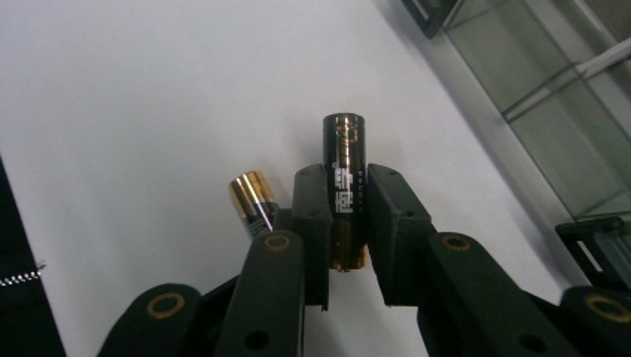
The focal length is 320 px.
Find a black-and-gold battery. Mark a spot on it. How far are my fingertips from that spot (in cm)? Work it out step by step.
Where the fingertips would meet: at (340, 203), depth ≈ 11.2 cm
Black-and-gold battery: at (344, 142), depth ≈ 9.7 cm
Ahead = object depth - fingertip depth = 9.7 - 11.2 = -1.5 cm
Right of the fingertips ≈ 0.0 cm
Down from the fingertips ≈ -1.9 cm
Total distance = √(ahead² + right² + down²) = √((-1.5)² + 0.0² + (-1.9)²) = 2.4 cm
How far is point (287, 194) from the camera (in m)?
0.13
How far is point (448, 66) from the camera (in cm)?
14.1
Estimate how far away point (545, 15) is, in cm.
14.4
